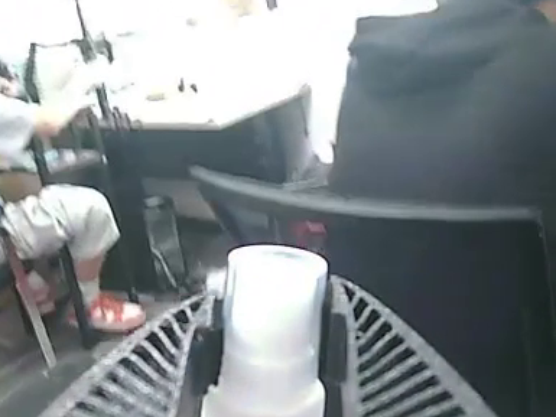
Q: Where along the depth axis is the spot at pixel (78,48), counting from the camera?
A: I'd say 2213 millimetres.
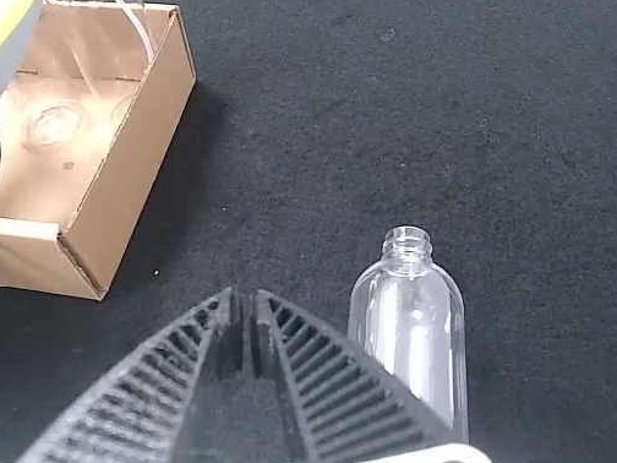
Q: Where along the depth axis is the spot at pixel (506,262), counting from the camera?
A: I'd say 241 millimetres.
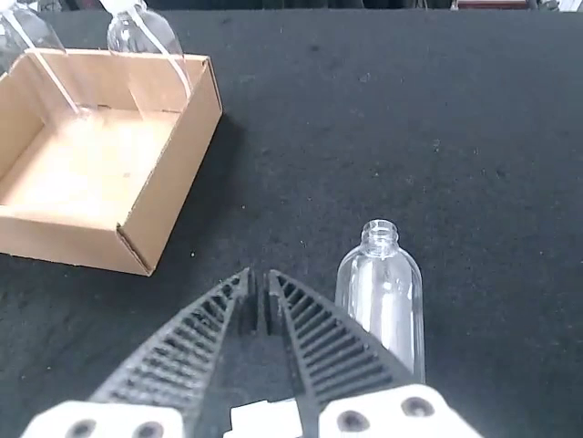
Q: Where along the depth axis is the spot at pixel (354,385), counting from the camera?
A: I'd say 87 millimetres.
